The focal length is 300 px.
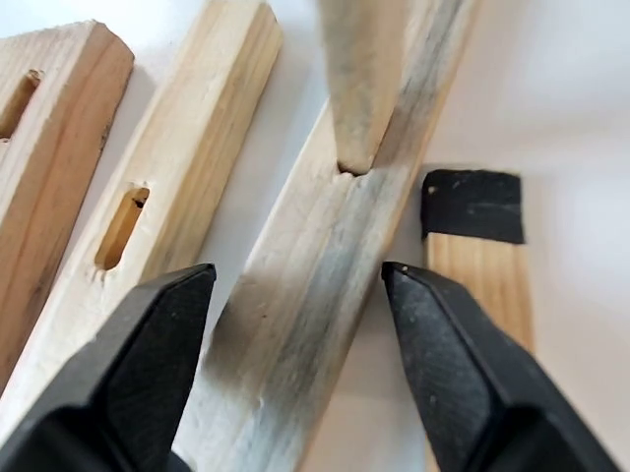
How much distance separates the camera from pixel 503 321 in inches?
3.31

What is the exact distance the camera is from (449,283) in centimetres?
7.3

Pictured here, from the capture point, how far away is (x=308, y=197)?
101mm

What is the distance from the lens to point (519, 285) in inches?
3.42

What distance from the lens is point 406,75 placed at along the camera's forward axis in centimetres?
10.8

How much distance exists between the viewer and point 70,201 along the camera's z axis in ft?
0.45

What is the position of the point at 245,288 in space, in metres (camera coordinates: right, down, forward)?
(-0.020, 0.012, 0.096)

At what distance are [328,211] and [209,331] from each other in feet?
0.19

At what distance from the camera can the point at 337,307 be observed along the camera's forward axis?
0.287ft

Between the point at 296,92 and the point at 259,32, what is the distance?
29 millimetres

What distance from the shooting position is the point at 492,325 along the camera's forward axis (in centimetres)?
6.1

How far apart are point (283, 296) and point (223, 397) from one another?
0.03 metres

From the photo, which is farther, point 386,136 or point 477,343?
point 386,136

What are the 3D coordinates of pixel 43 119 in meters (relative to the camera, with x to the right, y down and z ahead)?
(-0.114, -0.058, 0.128)

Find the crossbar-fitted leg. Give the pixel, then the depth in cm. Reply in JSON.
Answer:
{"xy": [325, 247], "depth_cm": 9.4}

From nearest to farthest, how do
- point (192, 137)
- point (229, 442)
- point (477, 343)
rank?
point (477, 343) → point (229, 442) → point (192, 137)

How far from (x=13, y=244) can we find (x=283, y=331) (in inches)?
4.56

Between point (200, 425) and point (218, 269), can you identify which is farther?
point (218, 269)
